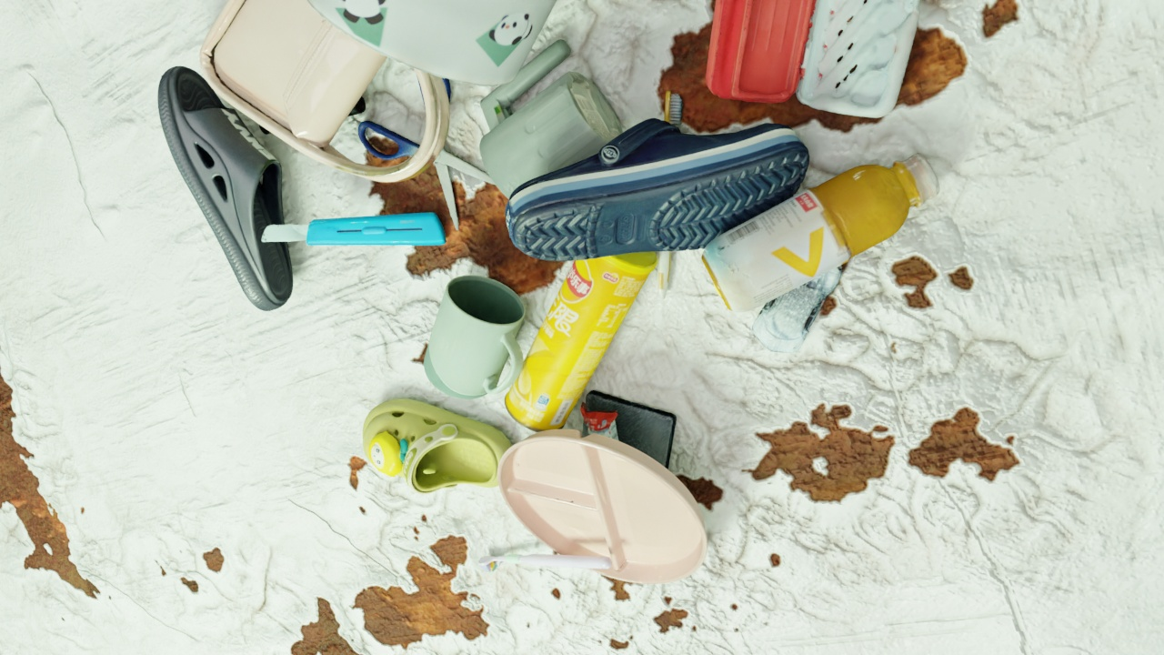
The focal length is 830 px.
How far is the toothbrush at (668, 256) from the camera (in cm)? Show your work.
Edge pixels: (673, 91), (664, 291)
Physical size parallel to the image plane ≈ 18.1 cm
Apparent size = √((673 − 664)² + (291 − 91)²) = 200 px
Distance = focal length × physical size / apparent size = 830 × 18.1 / 200 = 75.1 cm
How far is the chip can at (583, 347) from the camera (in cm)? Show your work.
Edge pixels: (633, 253), (530, 429)
Physical size parallel to the image plane ≈ 19.8 cm
Apparent size = √((633 − 530)² + (429 − 253)²) = 204 px
Distance = focal length × physical size / apparent size = 830 × 19.8 / 204 = 80.6 cm
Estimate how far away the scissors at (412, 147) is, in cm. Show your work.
Edge pixels: (443, 80), (457, 229)
Physical size parallel to the image plane ≈ 14.9 cm
Apparent size = √((457 − 443)² + (229 − 80)²) = 150 px
Distance = focal length × physical size / apparent size = 830 × 14.9 / 150 = 82.4 cm
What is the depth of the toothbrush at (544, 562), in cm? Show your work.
Edge pixels: (478, 561), (611, 561)
Physical size parallel to the image plane ≈ 14.9 cm
Apparent size = 611 − 478 = 133 px
Distance = focal length × physical size / apparent size = 830 × 14.9 / 133 = 93.0 cm
